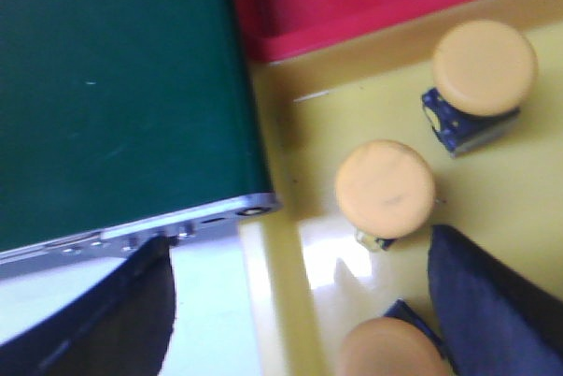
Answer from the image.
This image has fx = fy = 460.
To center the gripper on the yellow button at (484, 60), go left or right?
Easy: right.

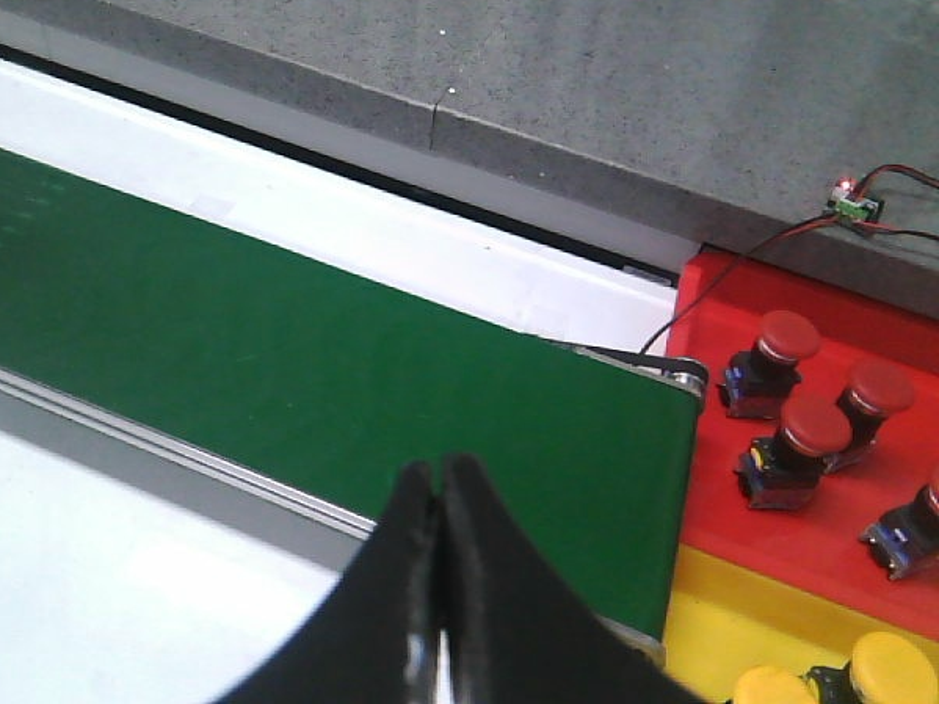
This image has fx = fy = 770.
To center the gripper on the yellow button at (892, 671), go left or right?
Easy: right.

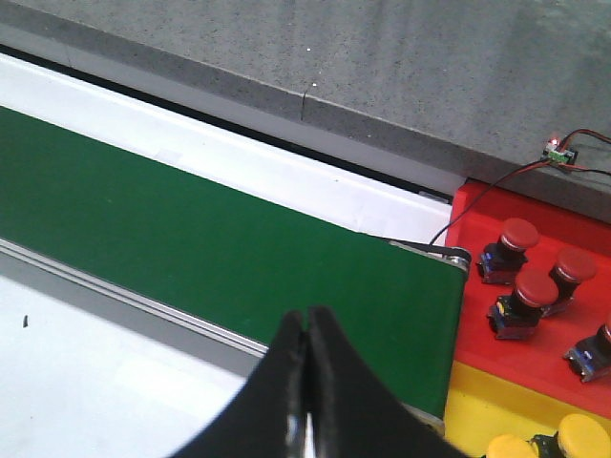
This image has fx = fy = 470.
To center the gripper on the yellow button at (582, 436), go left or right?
Easy: right.

